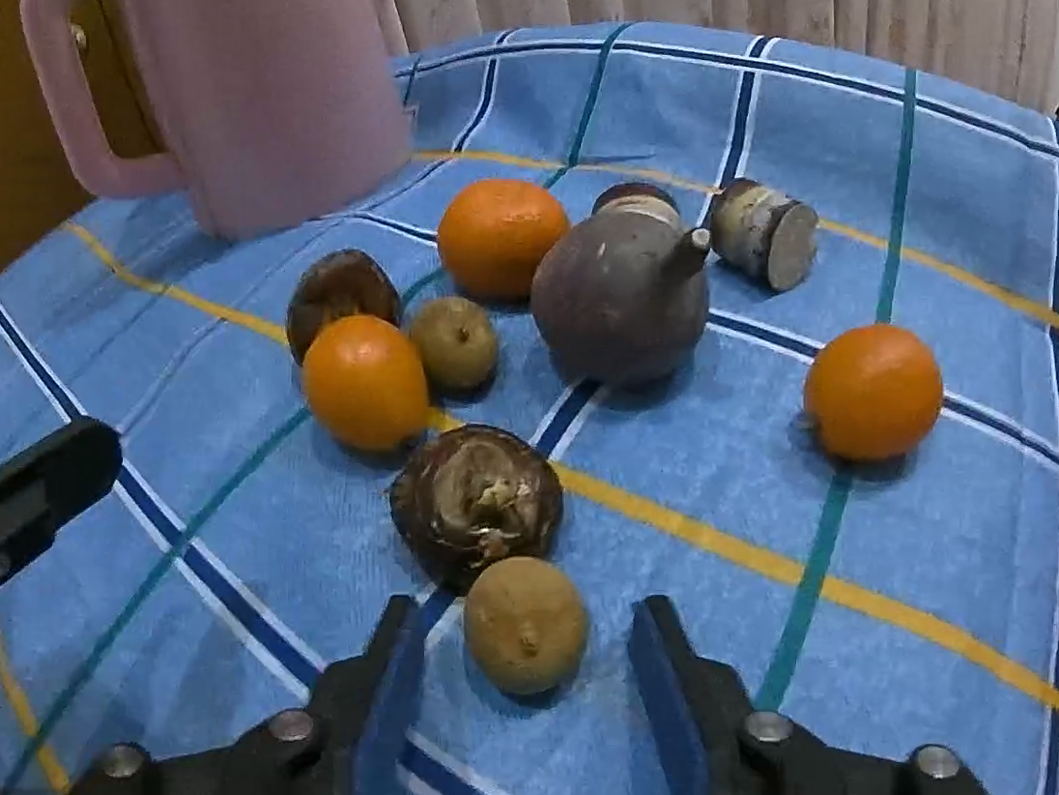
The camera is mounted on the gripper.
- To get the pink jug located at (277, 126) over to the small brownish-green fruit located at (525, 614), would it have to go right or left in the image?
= right
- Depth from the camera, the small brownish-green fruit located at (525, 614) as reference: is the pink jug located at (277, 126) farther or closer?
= farther
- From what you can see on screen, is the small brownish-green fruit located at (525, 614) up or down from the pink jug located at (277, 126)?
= down
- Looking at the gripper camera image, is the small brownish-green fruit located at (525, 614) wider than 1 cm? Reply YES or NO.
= YES
